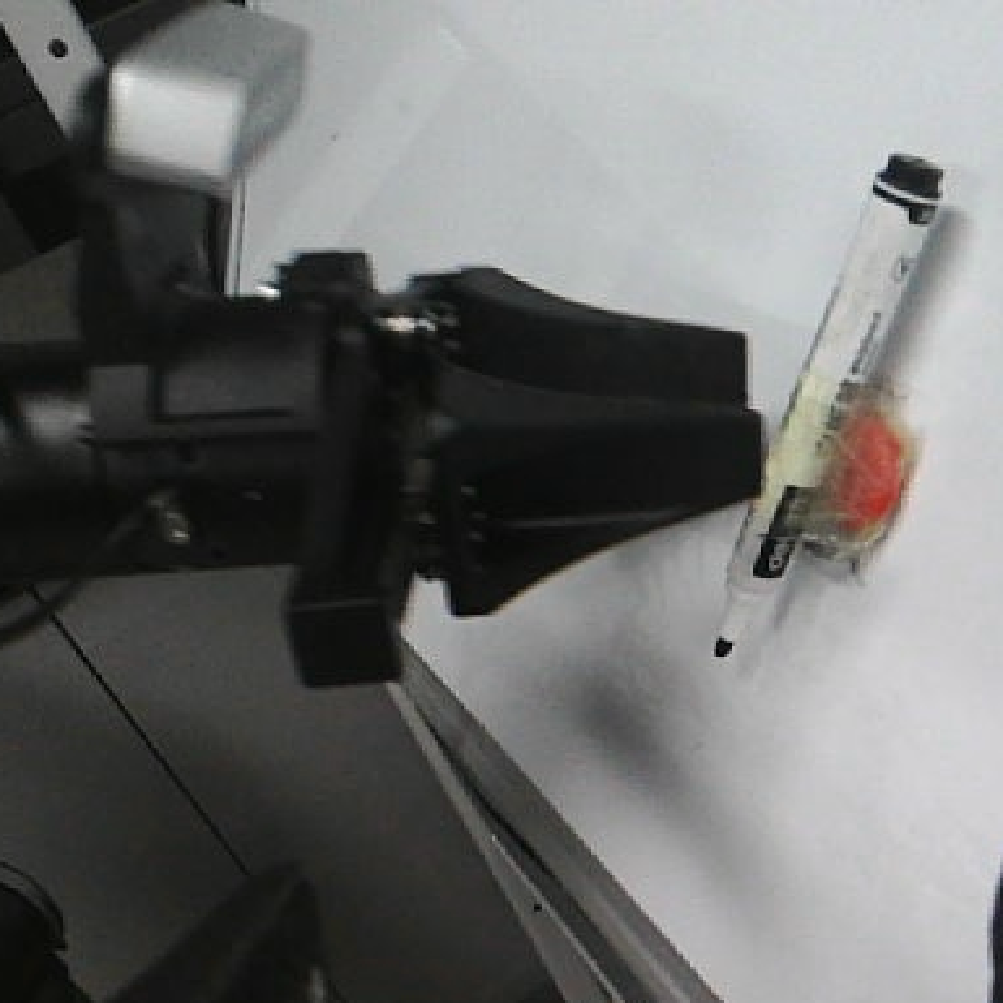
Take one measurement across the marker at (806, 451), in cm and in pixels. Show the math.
Real span ~ 13.6 cm
Endpoints: (731, 649), (919, 160)
Span in the image = sqrt((919 - 731)**2 + (649 - 160)**2) = 524 px
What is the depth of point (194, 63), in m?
0.244
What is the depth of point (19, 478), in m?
0.278
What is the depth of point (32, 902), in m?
0.463
